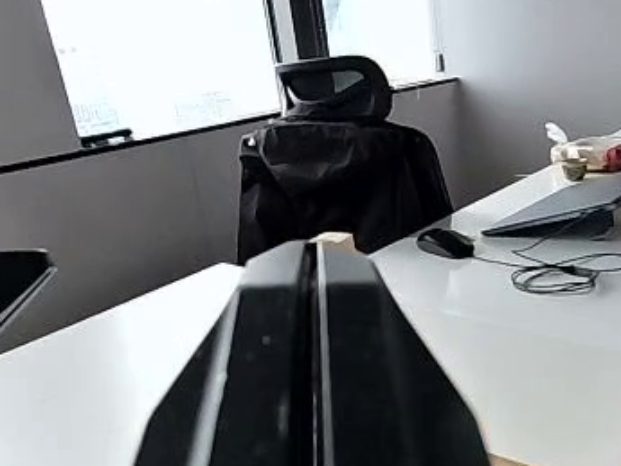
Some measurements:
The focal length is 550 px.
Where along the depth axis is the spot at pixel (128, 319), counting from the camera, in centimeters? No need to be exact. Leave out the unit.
84
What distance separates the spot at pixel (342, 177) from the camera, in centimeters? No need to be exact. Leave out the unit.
101
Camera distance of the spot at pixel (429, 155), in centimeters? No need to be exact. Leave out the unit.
104
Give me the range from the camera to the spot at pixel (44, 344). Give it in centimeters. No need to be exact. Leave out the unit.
80
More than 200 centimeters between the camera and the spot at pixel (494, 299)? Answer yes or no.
No
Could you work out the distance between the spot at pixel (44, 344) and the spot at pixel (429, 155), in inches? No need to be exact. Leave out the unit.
29
